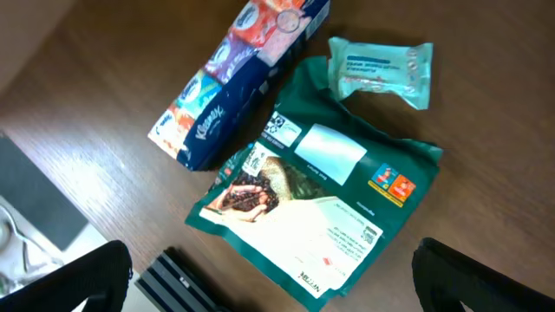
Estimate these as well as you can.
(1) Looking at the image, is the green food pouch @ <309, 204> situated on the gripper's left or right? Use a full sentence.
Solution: Relative to the gripper, the green food pouch @ <309, 204> is on the right.
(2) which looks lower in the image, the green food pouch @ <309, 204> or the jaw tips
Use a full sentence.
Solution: The jaw tips are lower in the image.
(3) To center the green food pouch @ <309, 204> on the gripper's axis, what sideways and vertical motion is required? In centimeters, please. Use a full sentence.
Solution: In the gripper frame, pointing the fingers straight at the green food pouch @ <309, 204> calls for a shift of 3 cm right and 9 cm down.
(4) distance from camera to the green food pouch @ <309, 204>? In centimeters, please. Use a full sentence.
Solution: The green food pouch @ <309, 204> appears at a camera distance of 28 cm.
